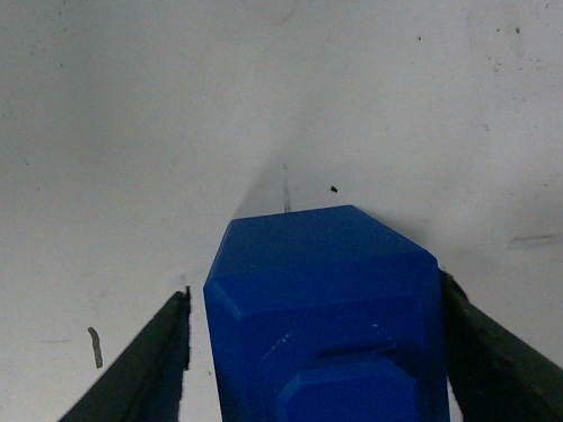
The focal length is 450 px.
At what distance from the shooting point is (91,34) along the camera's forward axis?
0.14 m

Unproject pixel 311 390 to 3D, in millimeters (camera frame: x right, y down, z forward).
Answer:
(5, 29, 73)

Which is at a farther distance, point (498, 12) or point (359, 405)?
point (498, 12)

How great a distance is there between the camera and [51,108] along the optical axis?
144 millimetres

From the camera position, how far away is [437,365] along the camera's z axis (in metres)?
0.09

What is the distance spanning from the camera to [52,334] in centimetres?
15.4

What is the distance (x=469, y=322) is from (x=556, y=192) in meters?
0.10

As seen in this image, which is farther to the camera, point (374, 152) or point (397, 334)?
point (374, 152)

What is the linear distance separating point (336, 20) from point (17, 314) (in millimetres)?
149

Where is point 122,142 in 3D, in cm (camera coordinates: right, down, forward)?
(-5.3, -2.3, 14.7)

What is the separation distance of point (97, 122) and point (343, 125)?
8.3 centimetres

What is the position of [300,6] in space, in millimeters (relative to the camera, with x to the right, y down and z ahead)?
(6, -68, 146)

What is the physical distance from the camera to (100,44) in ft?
0.47

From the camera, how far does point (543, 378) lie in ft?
0.24

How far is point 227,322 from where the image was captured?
8.3 centimetres

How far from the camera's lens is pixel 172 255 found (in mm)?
153

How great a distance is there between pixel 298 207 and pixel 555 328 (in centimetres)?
10.3

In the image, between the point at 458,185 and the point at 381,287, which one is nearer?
the point at 381,287

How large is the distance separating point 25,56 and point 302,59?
9.2 cm

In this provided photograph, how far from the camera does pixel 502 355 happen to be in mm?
78

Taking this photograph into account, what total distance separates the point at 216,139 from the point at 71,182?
2.02 inches
